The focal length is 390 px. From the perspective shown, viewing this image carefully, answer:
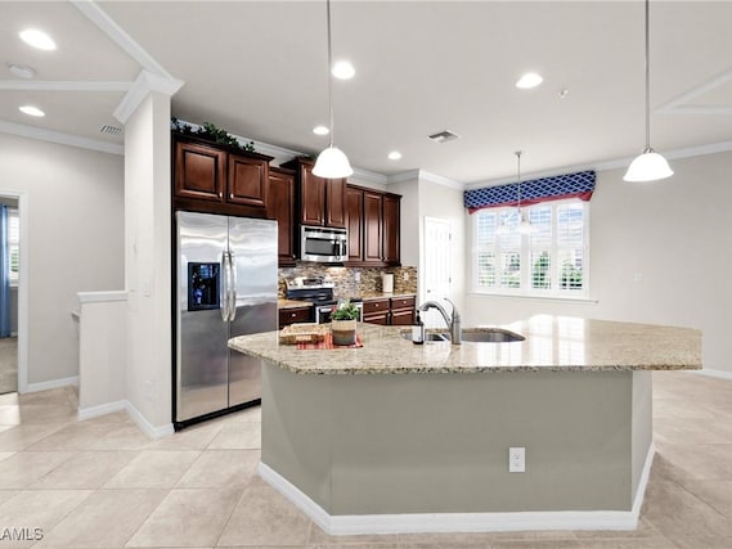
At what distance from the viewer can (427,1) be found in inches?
82.6

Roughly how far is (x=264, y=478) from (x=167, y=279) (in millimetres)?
1633

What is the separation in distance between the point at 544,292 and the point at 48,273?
6.32 meters

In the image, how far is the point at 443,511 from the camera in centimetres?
190

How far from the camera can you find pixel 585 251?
551cm

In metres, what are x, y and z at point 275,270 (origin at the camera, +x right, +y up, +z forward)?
(-0.86, 0.04, 3.70)

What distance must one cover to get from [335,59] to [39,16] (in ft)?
5.60

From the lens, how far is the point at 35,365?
399 centimetres

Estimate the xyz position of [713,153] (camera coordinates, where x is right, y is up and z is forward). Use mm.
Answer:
(4052, 1411, 4520)

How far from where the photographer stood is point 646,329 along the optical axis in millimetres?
2600

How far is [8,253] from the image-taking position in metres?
6.64

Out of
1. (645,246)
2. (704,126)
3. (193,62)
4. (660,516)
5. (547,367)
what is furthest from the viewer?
(645,246)

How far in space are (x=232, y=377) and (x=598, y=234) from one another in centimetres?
505

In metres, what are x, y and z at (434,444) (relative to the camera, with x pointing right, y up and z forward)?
(0.33, -0.83, 1.89)

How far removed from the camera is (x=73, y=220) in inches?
164

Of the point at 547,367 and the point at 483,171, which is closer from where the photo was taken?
the point at 547,367

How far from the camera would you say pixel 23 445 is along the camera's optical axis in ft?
9.25

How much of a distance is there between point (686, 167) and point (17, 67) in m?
6.66

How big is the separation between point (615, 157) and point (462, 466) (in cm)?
487

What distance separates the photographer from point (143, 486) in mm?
2304

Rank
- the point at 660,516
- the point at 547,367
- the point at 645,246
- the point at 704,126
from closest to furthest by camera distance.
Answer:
the point at 547,367 → the point at 660,516 → the point at 704,126 → the point at 645,246

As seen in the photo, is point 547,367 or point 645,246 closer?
point 547,367
